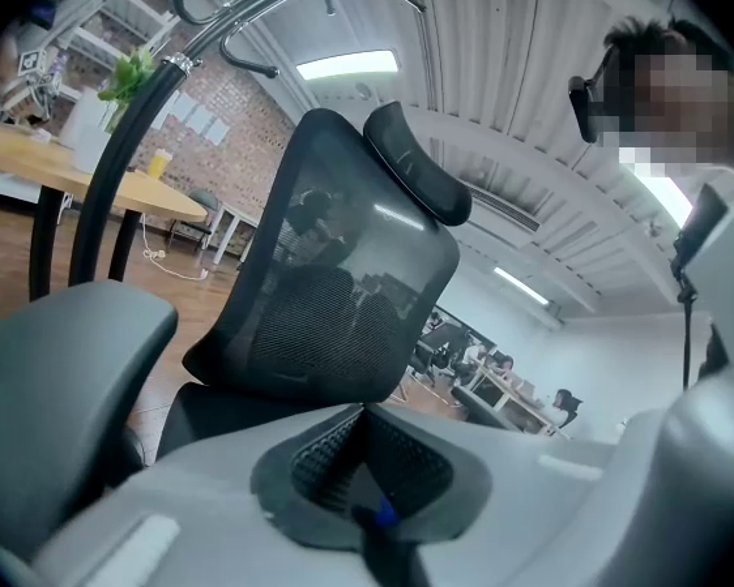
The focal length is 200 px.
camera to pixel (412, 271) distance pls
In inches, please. Pixel (412, 271) sits about 17.6 in away.
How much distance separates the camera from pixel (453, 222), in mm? Close to 479 mm.
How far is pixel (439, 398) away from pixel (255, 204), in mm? Around 3727 mm.
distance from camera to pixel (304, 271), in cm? About 29.9 cm from the camera.
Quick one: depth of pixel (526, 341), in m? About 3.234 m.
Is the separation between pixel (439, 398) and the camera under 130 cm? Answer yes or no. No
